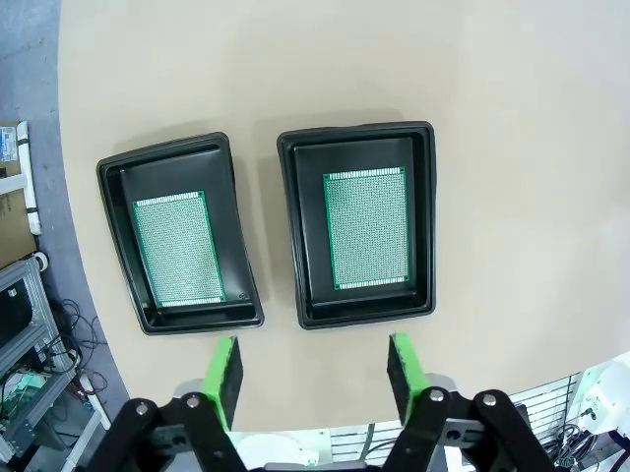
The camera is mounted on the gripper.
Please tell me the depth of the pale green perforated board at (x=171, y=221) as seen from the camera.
33.6 centimeters.
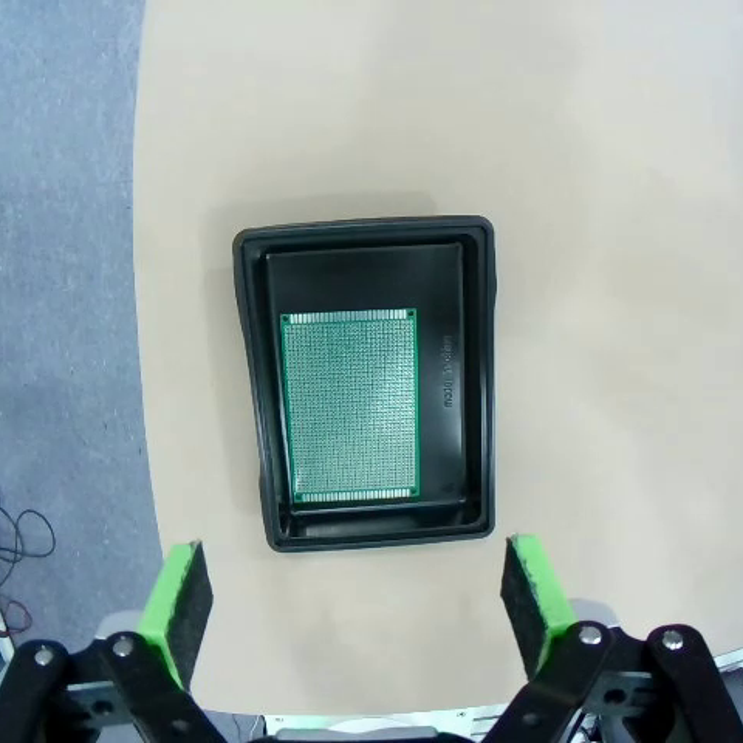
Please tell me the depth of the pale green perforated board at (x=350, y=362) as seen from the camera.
32.6 centimeters.
